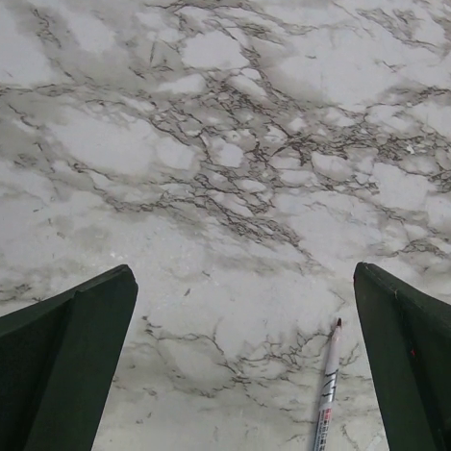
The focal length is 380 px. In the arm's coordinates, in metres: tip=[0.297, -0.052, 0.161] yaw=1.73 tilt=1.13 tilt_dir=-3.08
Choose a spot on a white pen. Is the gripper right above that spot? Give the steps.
White pen: at (328, 393)
Where the gripper would land: (213, 295)
Offset right in the image: about 0.088 m
Offset up in the image: about -0.074 m
Image right, in the arm's axes = (cos(yaw), sin(yaw)) = (cos(1.73), sin(1.73)) = (-0.159, 0.987)
Image up, in the arm's axes = (-sin(yaw), cos(yaw)) = (-0.987, -0.159)
Move = offset right * image right + offset up * image up = 0.088 * (-0.159, 0.987) + (-0.074) * (-0.987, -0.159) = (0.059, 0.099) m
Target = tip + move = (0.297, -0.052) + (0.059, 0.099) = (0.356, 0.047) m
Distance to move = sqrt(0.059^2 + 0.099^2) = 0.115 m
Lined up (within 0.02 m)? 0.115 >= 0.02, so no
